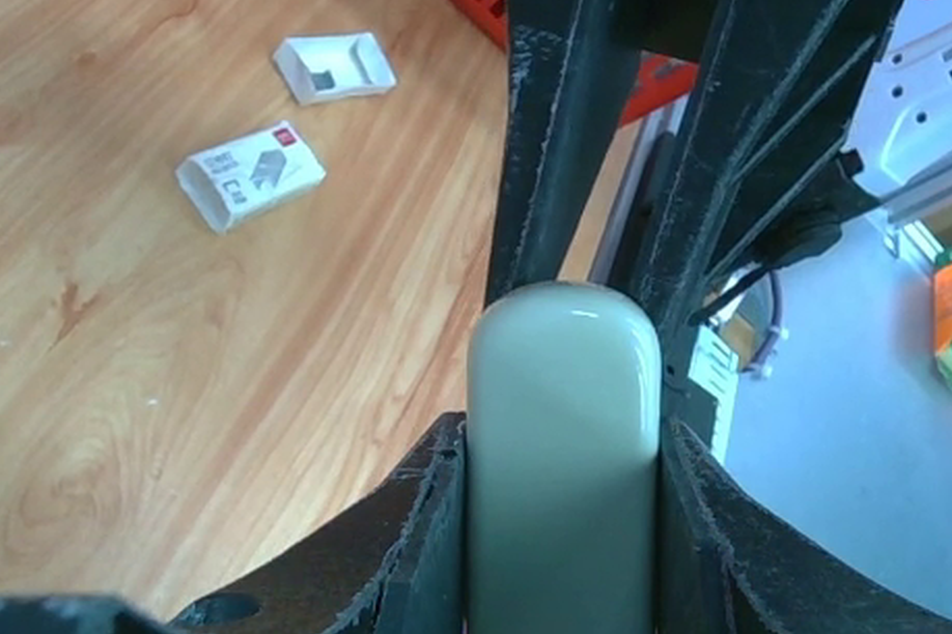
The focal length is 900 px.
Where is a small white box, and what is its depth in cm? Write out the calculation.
Position in the image: (247, 175)
Edges: (193, 200), (307, 146)
Apparent size = √((307 - 193)² + (200 - 146)²) = 126 px
Physical size ≈ 5.4 cm
Distance from the camera = focal length · physical size / apparent size = 900 · 5.4 / 126 = 38.6 cm
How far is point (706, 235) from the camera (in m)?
0.140
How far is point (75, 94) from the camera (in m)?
0.356
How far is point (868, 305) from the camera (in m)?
0.768
